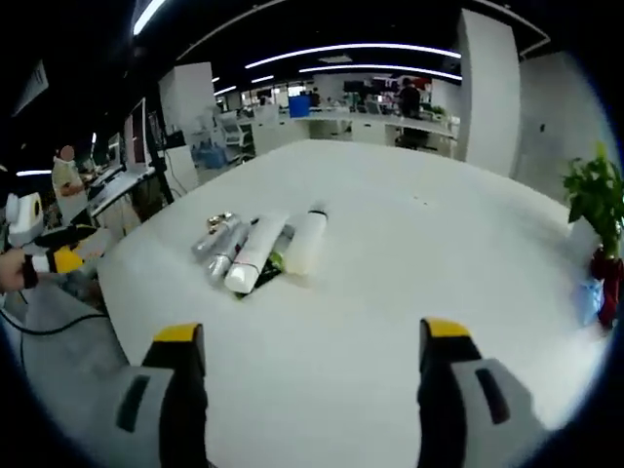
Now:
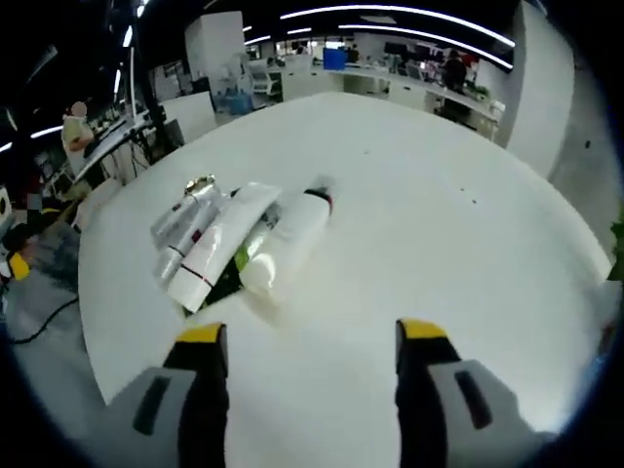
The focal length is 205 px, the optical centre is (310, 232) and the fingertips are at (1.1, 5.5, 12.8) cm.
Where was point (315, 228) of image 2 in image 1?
[321, 235]
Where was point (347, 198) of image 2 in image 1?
[336, 216]
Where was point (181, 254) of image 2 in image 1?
[229, 258]
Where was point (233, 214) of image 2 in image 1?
[263, 230]
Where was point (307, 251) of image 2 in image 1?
[318, 251]
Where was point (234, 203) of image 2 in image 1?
[261, 225]
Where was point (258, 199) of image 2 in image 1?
[278, 221]
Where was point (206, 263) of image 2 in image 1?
[256, 259]
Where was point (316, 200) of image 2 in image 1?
[318, 216]
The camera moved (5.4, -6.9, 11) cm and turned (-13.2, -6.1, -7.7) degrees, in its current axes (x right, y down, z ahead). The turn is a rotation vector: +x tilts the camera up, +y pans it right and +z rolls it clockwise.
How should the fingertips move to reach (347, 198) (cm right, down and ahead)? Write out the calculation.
Match in image 1: (336, 216)
Lens distortion: small
Without the rotation = (336, 216) rotated by (13.2, 6.1, 7.7) degrees = (366, 171)
Shift in y = 171 - 198 = -27 px
Pixels from centre = 171 - 232 = -61 px
Depth = (focal length × move down - pixels from centre × move ahead) / shift = (205 × (-6.9) - (-61) × 11) / (-27) = (-1414.5 - (-671)) / (-27) = -743.5 / (-27) = 27.5 cm
Right of the camera ≈ 5.1 cm
Down from the camera ≈ -4.7 cm
From the fingertips = (right, down, depth) - fingertips = (5.1, -4.7, 27.5) - (1.1, 5.5, 12.8) = (4.0, -10.2, 14.7) cm
Would closing now pinch that exact spot? no
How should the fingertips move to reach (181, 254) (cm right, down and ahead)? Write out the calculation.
Match in image 1: (229, 258)
Lens distortion: too large to triangulate
Depth ≈ 19.8 cm
Right of the camera ≈ -14.6 cm
Down from the camera ≈ 2.5 cm
From the fingertips = (right, down, depth) - fingertips = (-14.6, 2.5, 19.8) - (1.1, 5.5, 12.8) = (-15.7, -3.0, 7.0) cm
Would closing now pinch that exact spot? no
